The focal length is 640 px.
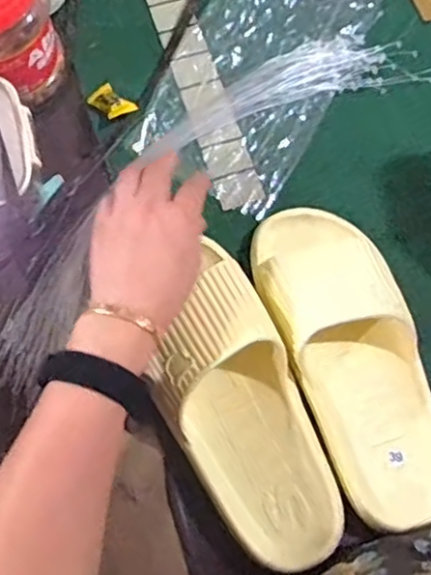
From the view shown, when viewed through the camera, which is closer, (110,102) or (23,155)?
(23,155)

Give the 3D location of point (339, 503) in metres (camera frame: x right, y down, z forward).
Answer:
(0.087, 0.152, 0.462)

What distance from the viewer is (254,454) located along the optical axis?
471mm

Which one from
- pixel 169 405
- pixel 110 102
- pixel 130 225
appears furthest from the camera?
pixel 110 102

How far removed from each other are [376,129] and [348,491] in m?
0.30

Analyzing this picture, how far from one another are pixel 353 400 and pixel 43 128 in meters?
0.35

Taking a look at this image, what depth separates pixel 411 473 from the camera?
471 mm

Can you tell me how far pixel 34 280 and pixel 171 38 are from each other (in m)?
0.25

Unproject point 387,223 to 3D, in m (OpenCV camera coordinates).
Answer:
(0.144, -0.054, 0.543)

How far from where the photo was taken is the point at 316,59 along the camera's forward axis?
0.57 metres

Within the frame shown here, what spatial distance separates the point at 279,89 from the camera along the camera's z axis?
0.56 metres

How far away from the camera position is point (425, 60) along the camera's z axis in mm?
583

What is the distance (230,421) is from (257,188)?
19.3 cm

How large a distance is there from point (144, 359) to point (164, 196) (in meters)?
0.12

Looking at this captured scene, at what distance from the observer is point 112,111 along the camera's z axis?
0.54m

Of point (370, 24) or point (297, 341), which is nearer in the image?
point (297, 341)

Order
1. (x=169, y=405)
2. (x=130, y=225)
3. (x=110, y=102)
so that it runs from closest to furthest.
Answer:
(x=130, y=225) < (x=169, y=405) < (x=110, y=102)

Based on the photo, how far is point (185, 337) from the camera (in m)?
0.45

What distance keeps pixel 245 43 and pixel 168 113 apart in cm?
10.0

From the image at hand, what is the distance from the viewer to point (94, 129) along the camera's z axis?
553 mm

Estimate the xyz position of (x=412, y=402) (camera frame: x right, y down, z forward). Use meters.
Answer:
(0.144, 0.084, 0.481)

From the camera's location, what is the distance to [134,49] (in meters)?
0.57

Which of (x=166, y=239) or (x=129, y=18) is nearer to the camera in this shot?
(x=166, y=239)
